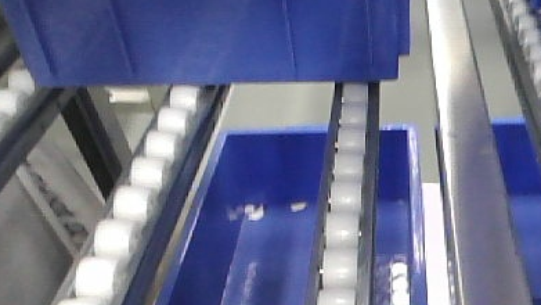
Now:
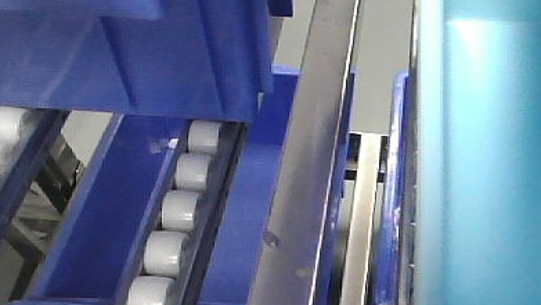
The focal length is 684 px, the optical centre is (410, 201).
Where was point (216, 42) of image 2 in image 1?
out of view
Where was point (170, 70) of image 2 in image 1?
[331, 28]
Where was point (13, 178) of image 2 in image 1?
[195, 137]
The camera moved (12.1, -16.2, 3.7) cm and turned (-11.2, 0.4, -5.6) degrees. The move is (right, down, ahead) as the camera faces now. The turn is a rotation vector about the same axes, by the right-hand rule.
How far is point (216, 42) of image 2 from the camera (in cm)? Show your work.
In image 1: out of view, so can't triangulate
Depth ~ 47.4 cm
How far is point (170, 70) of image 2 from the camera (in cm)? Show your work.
In image 1: (331, 28)
Lens distortion: small
With the camera's turn undone = (331, 28) rotated by (11.2, -0.4, 5.6) degrees = (346, -132)
Shift in y = -132 - 70 = -202 px
Pixels from centre = -132 - 201 = -333 px
Depth = (focal length * move down - pixels from centre * move ahead) / shift = (684 * (-16.2) - (-333) * 3.7) / (-202) = (-11080.8 - (-1232.1)) / (-202) = -9848.7 / (-202) = 48.8 cm
